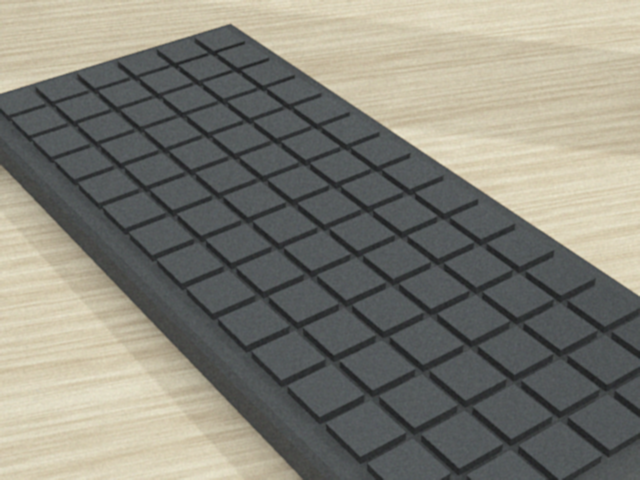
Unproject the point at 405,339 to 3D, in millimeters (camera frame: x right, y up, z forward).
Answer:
(26, -30, 377)

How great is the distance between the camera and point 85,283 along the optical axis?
427mm

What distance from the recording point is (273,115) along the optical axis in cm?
48.7

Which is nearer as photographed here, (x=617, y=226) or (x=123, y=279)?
(x=123, y=279)

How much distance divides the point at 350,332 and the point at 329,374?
0.020 meters

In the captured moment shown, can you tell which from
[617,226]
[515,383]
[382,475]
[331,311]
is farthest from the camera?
[617,226]

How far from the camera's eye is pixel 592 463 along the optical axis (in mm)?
337

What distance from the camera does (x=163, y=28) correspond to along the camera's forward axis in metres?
0.587

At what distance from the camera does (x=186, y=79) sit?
1.676 feet

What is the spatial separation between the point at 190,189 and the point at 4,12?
8.32 inches

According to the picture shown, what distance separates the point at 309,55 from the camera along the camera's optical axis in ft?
1.855

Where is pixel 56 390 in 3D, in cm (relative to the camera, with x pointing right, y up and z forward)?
(-8.2, -4.7, 38.3)

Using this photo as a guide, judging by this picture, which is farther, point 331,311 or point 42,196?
point 42,196

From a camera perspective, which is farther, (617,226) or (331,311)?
(617,226)

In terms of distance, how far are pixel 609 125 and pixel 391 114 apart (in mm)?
91

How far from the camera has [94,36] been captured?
0.580m

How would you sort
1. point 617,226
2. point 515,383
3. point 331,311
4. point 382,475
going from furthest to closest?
point 617,226 > point 331,311 > point 515,383 > point 382,475

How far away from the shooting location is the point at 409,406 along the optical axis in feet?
1.158

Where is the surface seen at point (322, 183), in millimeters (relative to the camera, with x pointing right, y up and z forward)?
(1, 20, 447)

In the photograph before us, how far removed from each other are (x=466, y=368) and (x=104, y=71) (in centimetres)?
22.8

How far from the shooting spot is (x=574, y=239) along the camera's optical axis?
1.473 ft

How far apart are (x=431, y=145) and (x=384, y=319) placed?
0.444ft

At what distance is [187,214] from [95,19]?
200 mm
